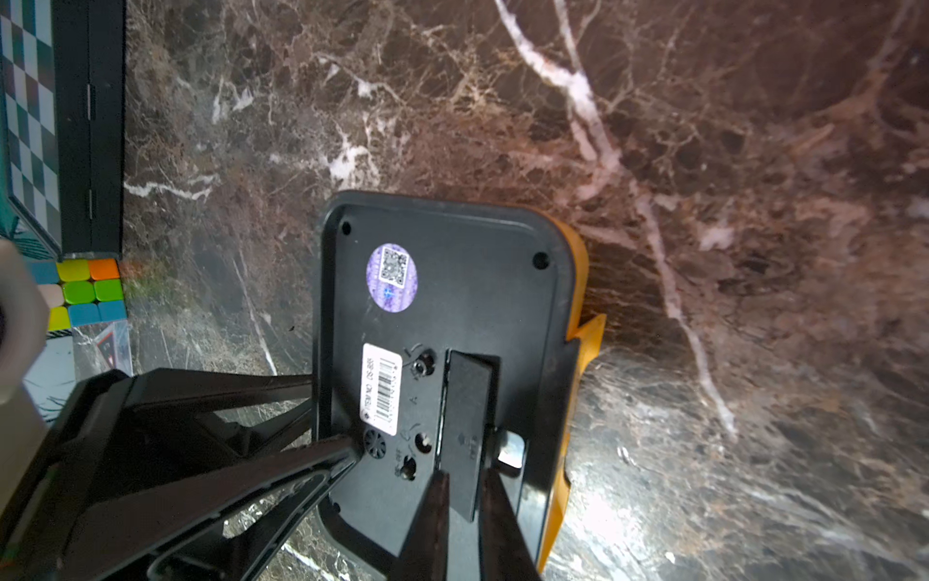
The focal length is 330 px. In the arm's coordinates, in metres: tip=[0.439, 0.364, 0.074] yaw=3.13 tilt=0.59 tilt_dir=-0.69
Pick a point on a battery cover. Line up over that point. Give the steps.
Battery cover: pixel (469, 403)
Going straight down, the gripper lands at: (481, 459)
Gap right in the picture: about -0.004 m
Gap up in the picture: about 0.017 m
Picture right, in the arm's axes = (cos(yaw), sin(yaw)) = (cos(3.13), sin(3.13)) = (-1.000, 0.012)
Picture up, in the arm's axes = (-sin(yaw), cos(yaw)) = (-0.012, -1.000)
Move = gap right * picture right + gap up * picture up = -0.004 * (-1.000, 0.012) + 0.017 * (-0.012, -1.000) = (0.004, -0.017) m
Goal = tip + move = (0.439, 0.364) + (0.004, -0.017) = (0.443, 0.347) m
Length of the move = sqrt(0.004^2 + (-0.017)^2) = 0.017 m
Lined up before the move (within 0.02 m)? 0.017 < 0.02, so yes
